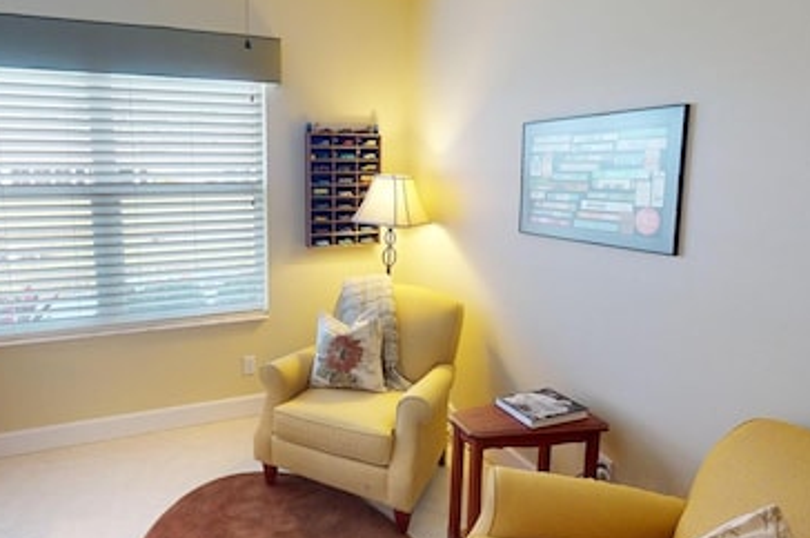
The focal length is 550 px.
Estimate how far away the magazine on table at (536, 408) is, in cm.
196.4
